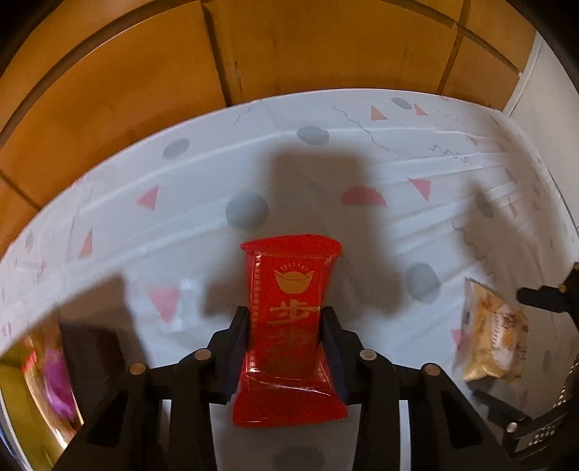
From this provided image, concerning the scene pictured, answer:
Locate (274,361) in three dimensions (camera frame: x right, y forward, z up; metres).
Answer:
(-0.005, 0.104, -0.055)

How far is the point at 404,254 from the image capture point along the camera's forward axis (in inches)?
5.65

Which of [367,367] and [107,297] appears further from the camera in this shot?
[107,297]

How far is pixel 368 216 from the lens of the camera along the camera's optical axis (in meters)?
0.155

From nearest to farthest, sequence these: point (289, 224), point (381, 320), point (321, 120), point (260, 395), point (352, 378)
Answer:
1. point (352, 378)
2. point (260, 395)
3. point (381, 320)
4. point (289, 224)
5. point (321, 120)

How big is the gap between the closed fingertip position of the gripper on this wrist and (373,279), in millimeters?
61

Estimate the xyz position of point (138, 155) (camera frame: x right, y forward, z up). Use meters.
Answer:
(-0.164, 0.192, 0.108)

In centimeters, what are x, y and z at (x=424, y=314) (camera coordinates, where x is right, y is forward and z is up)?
(9.5, 12.7, -4.2)

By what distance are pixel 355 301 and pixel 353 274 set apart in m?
0.018

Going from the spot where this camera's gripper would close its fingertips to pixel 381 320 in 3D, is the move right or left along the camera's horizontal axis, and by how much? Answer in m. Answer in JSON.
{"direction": "right", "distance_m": 0.061}

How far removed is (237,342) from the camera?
0.295ft

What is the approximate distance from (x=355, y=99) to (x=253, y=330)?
0.900 feet

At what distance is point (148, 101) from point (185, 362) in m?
0.277

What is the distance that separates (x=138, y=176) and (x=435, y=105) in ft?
1.369

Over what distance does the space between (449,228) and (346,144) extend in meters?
0.120

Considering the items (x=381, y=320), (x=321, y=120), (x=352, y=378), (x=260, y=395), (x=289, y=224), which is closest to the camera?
(x=352, y=378)

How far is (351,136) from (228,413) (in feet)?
0.801

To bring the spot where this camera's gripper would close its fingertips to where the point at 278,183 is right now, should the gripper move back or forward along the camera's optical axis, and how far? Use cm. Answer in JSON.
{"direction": "forward", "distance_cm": 3.4}

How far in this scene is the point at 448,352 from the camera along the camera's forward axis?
4.49 inches

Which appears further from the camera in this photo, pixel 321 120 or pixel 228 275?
pixel 321 120

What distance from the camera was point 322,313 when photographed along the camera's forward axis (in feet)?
0.368

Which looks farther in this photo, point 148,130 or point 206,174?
point 148,130

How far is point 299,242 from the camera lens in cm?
12.8

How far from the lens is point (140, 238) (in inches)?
5.90

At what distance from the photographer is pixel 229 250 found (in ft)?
0.472

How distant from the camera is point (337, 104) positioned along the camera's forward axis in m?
0.212

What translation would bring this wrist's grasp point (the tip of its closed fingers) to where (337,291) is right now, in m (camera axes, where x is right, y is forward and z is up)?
(0.033, 0.004, 0.011)
